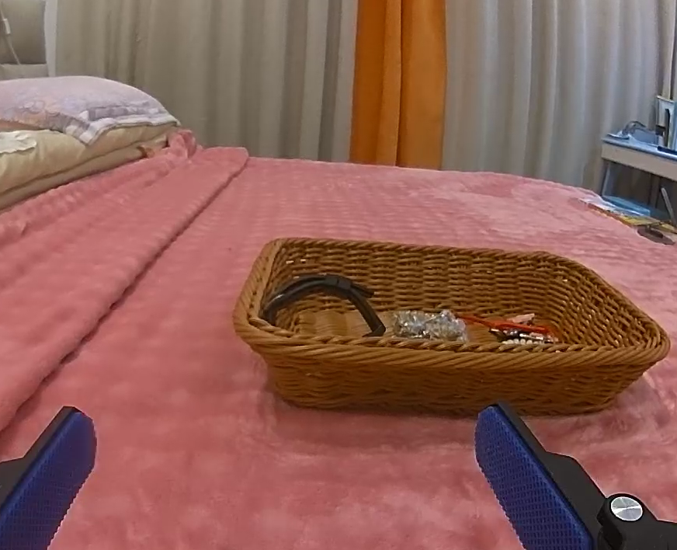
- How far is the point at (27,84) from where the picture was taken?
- It's 77.2 centimeters away.
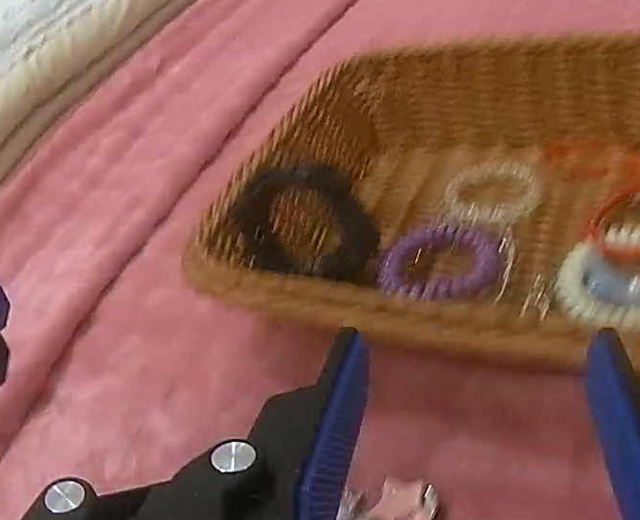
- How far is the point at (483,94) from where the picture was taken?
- It's 31.3 centimeters away.
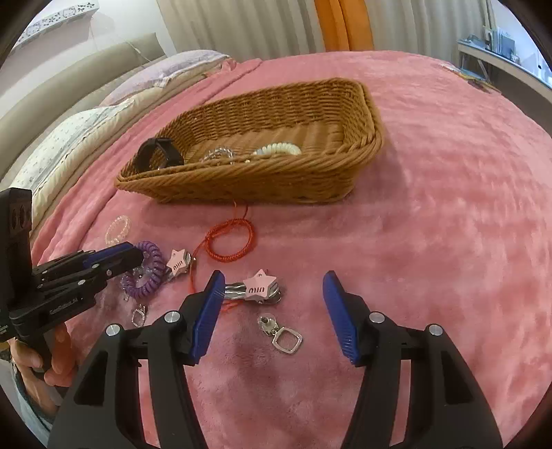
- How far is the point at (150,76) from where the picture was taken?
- It's 59.9 centimeters away.
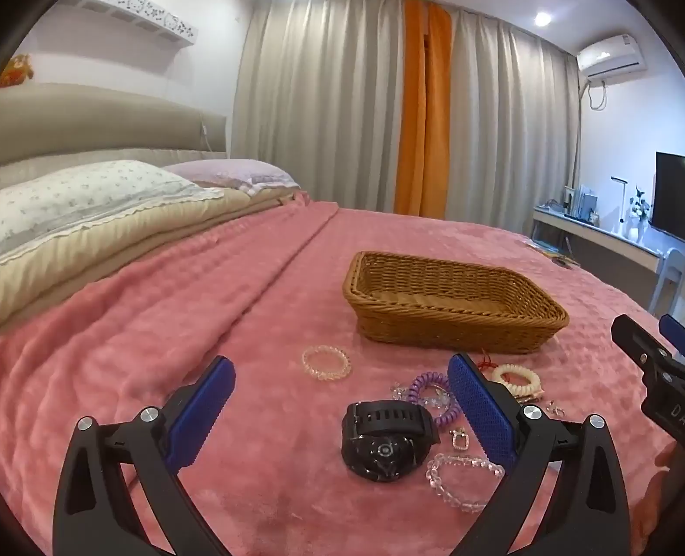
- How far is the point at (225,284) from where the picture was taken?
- It's 37.1 centimeters away.
